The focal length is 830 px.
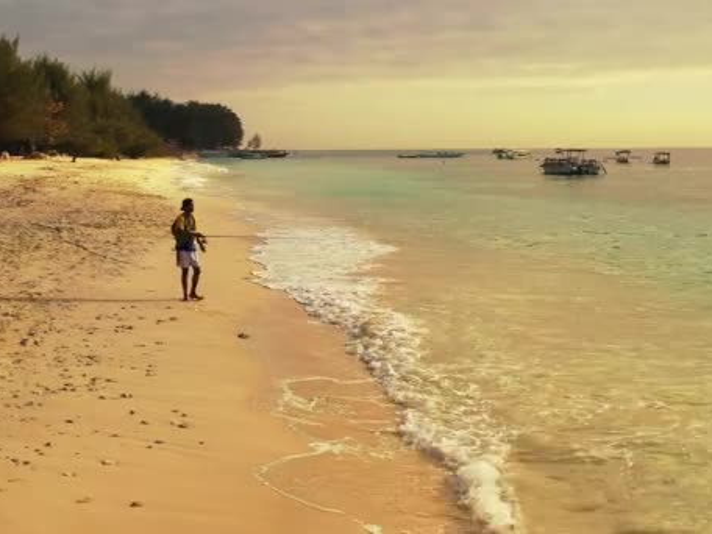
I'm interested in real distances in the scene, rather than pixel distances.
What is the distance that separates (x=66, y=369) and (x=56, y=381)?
1.55ft

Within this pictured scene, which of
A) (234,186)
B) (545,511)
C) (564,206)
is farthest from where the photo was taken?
(234,186)

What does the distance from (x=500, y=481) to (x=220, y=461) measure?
213cm

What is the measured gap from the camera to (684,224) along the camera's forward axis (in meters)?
35.7

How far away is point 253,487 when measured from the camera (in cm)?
585

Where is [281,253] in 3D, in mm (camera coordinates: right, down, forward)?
(-1839, -329, 20571)

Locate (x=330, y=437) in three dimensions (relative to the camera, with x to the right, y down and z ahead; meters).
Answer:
(-0.22, 1.48, 7.19)

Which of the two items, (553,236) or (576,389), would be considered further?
(553,236)

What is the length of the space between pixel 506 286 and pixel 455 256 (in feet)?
16.5

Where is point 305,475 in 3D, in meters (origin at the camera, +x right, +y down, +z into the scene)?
(-0.38, 1.56, 6.23)

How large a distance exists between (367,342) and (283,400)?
2856mm

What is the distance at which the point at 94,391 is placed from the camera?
24.4 ft

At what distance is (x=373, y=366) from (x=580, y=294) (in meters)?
7.29

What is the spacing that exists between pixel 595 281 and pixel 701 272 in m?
3.87

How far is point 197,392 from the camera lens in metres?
8.04

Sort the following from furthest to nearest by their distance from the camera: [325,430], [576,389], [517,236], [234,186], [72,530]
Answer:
[234,186]
[517,236]
[576,389]
[325,430]
[72,530]

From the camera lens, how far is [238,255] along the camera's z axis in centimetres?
1962

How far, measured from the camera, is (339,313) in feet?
42.2

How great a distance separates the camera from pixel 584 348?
433 inches

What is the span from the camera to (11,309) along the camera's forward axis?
10513mm

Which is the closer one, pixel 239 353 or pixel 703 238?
pixel 239 353

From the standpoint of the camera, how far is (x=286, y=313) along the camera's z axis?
1278cm

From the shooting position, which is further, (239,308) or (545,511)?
(239,308)
